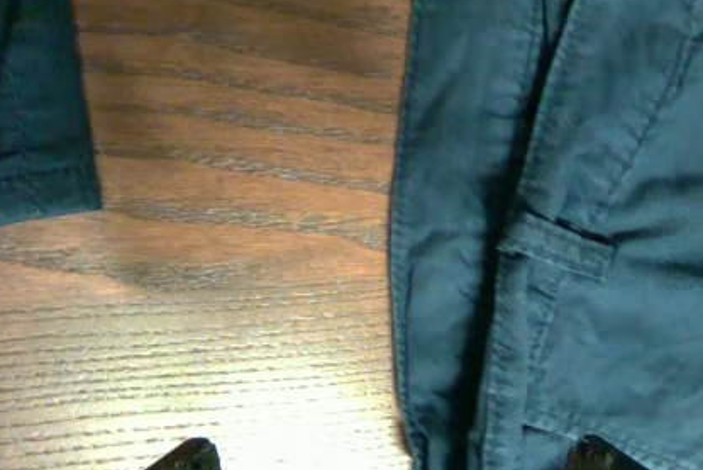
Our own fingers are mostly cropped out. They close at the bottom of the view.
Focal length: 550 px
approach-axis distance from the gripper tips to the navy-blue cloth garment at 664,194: 4.3 in.
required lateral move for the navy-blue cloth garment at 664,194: Right.
